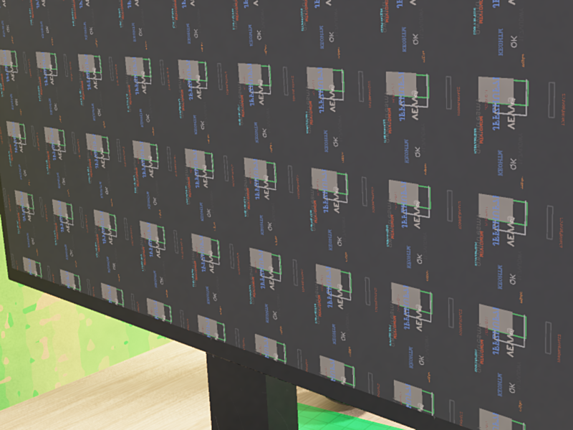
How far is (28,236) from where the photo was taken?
0.749 metres

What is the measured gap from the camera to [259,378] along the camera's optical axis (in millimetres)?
603

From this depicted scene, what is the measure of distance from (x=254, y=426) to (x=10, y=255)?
0.880ft

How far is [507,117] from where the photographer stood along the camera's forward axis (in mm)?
428

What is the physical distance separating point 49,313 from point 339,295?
0.528m

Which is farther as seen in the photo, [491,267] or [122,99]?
[122,99]

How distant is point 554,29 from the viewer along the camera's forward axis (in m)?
0.404

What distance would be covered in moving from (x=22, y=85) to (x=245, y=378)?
0.267 meters

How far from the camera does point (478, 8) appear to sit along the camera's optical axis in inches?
16.80

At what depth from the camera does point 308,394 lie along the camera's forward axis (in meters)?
0.888

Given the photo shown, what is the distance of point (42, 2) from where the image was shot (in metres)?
0.668

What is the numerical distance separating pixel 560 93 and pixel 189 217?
0.262m

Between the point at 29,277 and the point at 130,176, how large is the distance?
172 millimetres

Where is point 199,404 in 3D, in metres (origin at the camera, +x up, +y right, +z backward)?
(-0.165, -0.076, -0.879)

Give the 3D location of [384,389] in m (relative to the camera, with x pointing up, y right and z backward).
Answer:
(-0.089, 0.050, -0.515)

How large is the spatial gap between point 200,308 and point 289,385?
72mm

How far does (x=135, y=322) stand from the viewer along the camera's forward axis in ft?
2.199

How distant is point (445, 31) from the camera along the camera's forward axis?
442mm

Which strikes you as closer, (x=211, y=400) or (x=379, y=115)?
(x=379, y=115)

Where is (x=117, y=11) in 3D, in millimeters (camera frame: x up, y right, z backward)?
(123, -103, -611)

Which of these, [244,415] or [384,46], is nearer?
[384,46]
